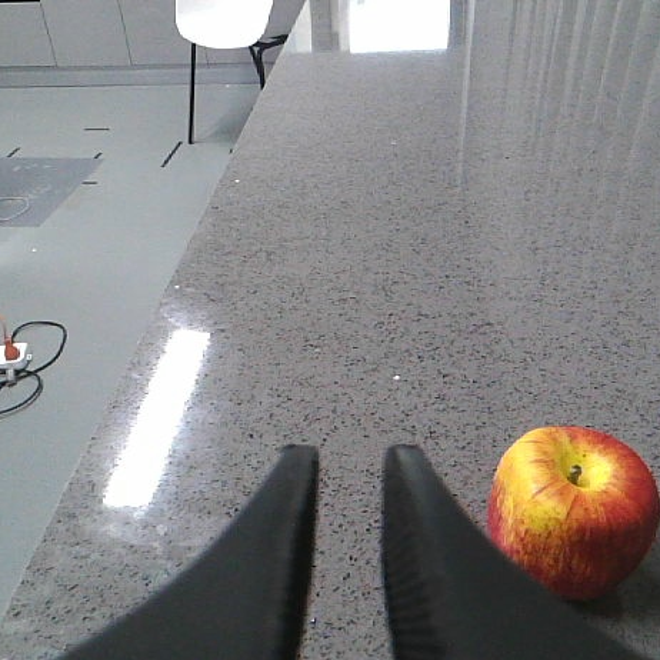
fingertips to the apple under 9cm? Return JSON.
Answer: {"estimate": false}
